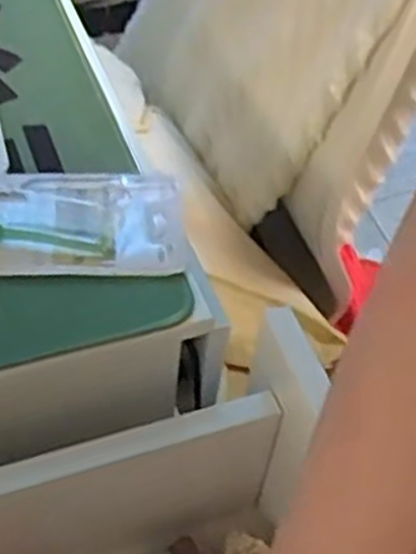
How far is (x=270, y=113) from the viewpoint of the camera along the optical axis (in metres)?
0.69

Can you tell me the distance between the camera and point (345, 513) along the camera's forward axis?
32.1 centimetres

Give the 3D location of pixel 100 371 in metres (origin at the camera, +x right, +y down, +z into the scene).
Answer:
(-0.056, 0.050, 0.441)

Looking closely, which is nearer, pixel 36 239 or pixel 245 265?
pixel 36 239

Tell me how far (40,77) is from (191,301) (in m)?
0.21

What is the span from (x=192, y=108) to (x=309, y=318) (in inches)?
8.51

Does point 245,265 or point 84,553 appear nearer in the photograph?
point 84,553

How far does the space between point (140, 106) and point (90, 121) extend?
257mm

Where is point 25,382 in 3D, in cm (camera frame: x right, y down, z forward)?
(-9.2, 5.3, 42.2)

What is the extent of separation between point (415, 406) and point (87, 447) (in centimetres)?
18.2

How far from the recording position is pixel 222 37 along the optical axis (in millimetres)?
729

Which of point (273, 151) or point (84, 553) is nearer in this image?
point (84, 553)

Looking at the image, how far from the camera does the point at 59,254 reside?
1.479 ft

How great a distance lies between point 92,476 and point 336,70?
33.7 cm

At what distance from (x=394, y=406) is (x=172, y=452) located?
0.530ft

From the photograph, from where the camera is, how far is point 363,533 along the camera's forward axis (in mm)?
319

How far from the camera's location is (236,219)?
76.0cm

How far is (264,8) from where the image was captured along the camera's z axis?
66.8 cm

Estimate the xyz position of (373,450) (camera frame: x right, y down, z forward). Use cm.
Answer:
(5.9, 6.3, 31.1)

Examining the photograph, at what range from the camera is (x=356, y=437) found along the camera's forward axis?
31.4 cm

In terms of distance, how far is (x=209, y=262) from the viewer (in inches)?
28.70
